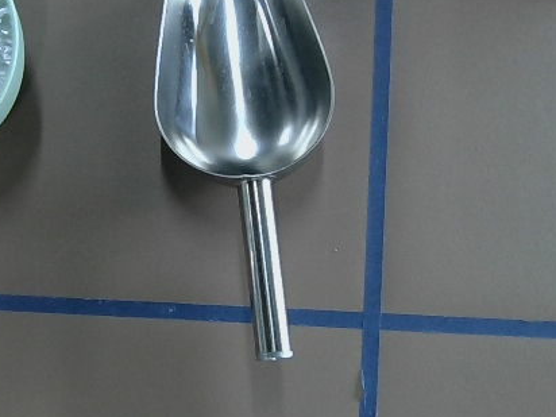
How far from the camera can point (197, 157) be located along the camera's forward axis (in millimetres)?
342

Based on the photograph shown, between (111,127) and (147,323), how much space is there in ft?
0.400

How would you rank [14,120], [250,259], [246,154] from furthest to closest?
[14,120], [246,154], [250,259]

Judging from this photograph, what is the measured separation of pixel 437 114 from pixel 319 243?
106 mm

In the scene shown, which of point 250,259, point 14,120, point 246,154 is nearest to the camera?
point 250,259

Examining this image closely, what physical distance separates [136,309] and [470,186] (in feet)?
0.697

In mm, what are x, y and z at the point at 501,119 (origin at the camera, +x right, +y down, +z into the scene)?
(133, -53, 390)

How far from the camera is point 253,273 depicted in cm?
32.6

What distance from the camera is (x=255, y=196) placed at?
0.333m

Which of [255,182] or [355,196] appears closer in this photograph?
[255,182]

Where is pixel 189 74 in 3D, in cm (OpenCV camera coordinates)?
(-5.1, -7.6, 35.8)

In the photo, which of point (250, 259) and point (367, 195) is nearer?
point (250, 259)

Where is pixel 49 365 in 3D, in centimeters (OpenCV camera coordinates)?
(-13.7, 9.4, 36.1)

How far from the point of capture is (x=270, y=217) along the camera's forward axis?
0.332 meters

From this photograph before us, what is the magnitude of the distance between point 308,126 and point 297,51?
0.147 feet

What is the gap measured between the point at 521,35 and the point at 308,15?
0.135 metres

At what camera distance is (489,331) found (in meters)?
0.376

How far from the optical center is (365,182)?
1.255 feet

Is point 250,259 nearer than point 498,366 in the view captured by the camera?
Yes

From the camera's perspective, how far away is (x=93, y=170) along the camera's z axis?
375mm

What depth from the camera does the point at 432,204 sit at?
1.256ft

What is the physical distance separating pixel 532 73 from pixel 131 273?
26.9 centimetres

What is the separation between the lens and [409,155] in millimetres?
385
